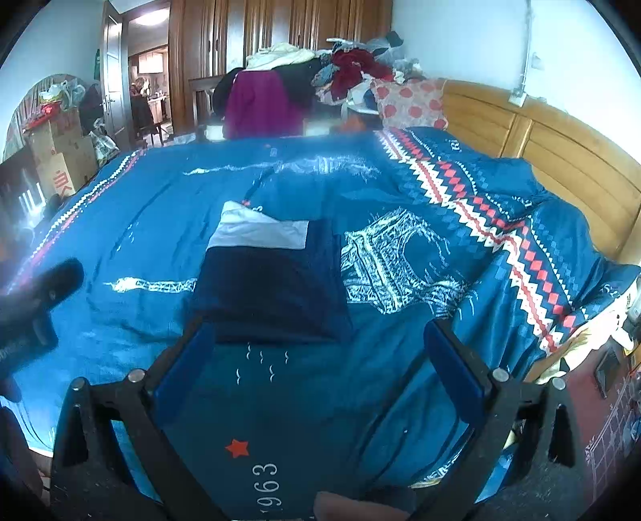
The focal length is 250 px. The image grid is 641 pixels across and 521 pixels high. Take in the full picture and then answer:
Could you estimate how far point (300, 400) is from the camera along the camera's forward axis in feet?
0.948

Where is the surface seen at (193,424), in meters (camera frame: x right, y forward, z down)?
(-0.162, 0.236, 0.224)

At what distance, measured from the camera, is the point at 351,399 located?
293 millimetres

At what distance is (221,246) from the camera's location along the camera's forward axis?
1.622 ft

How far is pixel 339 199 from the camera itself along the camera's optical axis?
2.287 ft

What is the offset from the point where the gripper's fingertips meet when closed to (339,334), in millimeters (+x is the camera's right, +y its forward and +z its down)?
(35, 242, 89)

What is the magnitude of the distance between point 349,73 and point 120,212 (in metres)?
1.556

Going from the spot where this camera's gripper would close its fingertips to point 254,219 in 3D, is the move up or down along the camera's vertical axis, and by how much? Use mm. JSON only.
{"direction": "up", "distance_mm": 119}

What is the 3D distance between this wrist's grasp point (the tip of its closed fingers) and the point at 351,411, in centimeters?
23.3

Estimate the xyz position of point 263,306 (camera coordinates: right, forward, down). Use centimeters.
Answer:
(-8.8, 39.4, 8.7)

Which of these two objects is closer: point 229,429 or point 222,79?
point 229,429

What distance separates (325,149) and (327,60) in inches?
35.48

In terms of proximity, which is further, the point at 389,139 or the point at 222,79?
the point at 222,79

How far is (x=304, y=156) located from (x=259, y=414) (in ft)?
3.198

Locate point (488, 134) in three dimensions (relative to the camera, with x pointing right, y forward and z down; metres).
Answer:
(0.859, 0.900, -0.601)

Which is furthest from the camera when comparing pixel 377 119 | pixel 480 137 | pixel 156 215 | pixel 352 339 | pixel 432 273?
pixel 377 119

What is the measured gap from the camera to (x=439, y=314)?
1.324ft

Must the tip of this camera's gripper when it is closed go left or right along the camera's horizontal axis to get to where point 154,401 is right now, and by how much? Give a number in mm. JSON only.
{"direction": "left", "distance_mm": 56}

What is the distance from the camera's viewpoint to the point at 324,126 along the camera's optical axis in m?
1.539

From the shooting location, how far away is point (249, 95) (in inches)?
51.92

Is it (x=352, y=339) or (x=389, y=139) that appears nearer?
(x=352, y=339)

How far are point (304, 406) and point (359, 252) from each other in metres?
0.349

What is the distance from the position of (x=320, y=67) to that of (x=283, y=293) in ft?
5.341

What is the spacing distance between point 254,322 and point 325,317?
0.116 m

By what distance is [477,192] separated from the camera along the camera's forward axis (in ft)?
2.131

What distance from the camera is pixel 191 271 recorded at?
1.520 ft

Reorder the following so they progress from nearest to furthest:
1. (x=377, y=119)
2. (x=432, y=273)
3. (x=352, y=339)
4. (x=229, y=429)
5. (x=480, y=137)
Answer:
(x=229, y=429) < (x=352, y=339) < (x=432, y=273) < (x=480, y=137) < (x=377, y=119)
